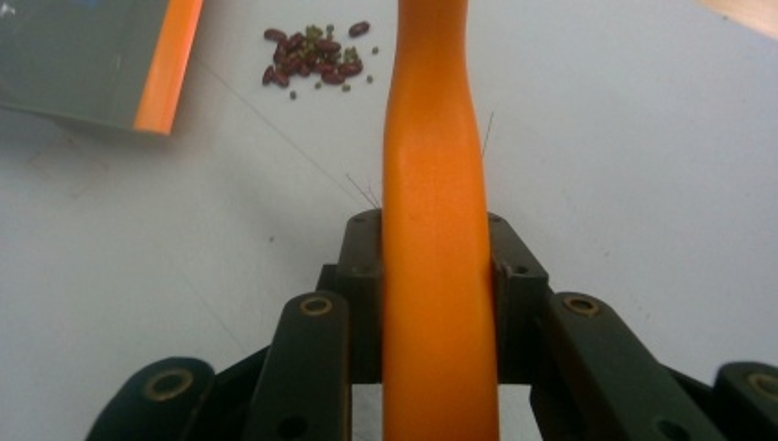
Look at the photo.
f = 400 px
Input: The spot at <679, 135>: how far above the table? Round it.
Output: About 0 cm
